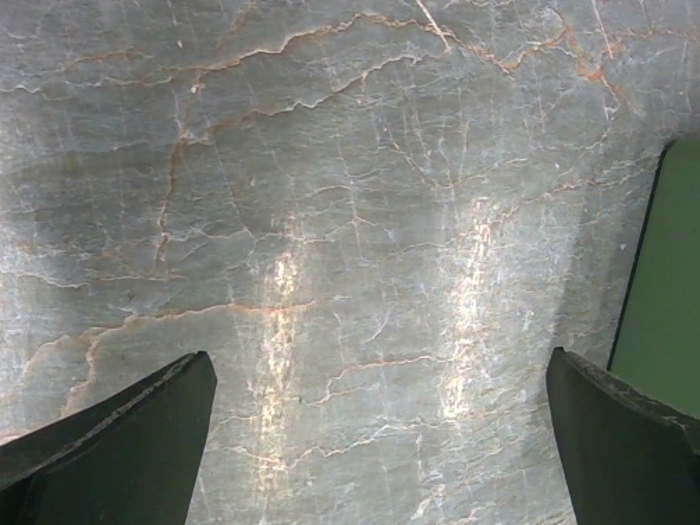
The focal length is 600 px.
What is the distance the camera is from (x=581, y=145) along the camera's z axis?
278 mm

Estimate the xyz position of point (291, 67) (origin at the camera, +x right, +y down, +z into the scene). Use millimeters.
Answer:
(-20, -70, 220)

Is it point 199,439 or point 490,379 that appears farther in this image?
point 490,379

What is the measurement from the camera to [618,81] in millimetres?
280

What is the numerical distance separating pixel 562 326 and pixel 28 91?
24.4 centimetres

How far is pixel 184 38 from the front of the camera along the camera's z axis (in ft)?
0.670

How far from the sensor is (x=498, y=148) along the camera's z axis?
26.0 centimetres

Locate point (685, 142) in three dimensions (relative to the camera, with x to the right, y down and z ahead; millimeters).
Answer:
(168, -60, 293)

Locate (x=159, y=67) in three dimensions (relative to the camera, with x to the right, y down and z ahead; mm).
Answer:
(-62, -64, 203)

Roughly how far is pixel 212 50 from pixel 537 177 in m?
0.150

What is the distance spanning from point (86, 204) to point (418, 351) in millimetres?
143

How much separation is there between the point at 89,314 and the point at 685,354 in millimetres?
258

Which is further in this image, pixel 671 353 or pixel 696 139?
pixel 696 139

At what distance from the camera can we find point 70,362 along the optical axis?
20.8cm

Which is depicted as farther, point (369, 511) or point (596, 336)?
point (596, 336)

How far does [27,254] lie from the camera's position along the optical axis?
19.8 centimetres

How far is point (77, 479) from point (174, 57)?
0.157 meters

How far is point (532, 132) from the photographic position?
0.266 metres

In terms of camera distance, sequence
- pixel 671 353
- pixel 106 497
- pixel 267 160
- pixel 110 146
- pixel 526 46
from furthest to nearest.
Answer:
1. pixel 671 353
2. pixel 526 46
3. pixel 267 160
4. pixel 110 146
5. pixel 106 497

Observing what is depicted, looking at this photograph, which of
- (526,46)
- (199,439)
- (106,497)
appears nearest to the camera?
(106,497)

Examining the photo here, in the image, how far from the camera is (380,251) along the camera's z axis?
0.247m

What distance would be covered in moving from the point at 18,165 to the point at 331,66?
11.0 centimetres

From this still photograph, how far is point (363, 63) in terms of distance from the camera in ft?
0.754
